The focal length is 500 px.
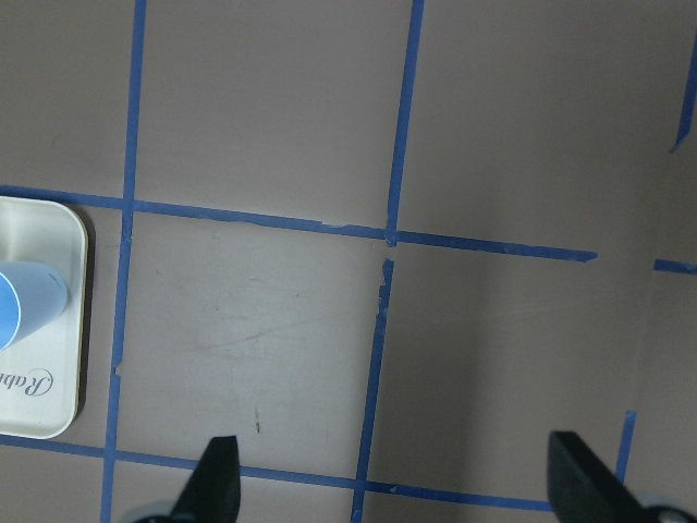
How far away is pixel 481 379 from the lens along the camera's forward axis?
470 mm

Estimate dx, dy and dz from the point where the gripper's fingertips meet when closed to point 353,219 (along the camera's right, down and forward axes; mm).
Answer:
(-11, -97, 297)

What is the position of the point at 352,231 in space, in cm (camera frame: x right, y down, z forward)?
(0.1, -2.9, 45.8)

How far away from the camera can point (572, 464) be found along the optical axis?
0.424 feet

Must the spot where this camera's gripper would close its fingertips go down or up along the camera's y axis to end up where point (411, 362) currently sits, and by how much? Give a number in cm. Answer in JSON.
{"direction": "down", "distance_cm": 3.4}

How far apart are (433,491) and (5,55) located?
561 mm

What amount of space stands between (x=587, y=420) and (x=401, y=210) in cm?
26.2

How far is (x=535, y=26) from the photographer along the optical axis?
1.430 ft

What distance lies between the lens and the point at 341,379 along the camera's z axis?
0.473 metres

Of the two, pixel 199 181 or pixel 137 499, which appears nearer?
pixel 199 181

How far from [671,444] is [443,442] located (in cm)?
21.4

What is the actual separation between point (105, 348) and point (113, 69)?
255mm

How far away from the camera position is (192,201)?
1.505ft

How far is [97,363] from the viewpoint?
477 mm

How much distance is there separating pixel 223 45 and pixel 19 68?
18.6cm

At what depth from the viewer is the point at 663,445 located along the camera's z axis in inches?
18.63

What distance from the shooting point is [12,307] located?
1.298 feet

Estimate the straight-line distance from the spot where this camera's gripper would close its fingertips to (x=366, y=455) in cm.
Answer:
34.4

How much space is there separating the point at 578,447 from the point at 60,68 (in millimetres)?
501

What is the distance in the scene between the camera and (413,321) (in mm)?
466

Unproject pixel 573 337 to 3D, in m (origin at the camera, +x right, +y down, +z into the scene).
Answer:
(0.204, 0.068, 0.464)

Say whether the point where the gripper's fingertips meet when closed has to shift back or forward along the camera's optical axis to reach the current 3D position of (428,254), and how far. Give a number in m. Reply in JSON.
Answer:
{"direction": "forward", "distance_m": 0.299}

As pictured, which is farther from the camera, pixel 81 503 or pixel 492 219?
pixel 81 503

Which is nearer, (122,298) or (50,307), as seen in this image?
(50,307)

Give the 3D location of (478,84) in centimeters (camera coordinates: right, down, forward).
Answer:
(11.1, -15.7, 44.2)
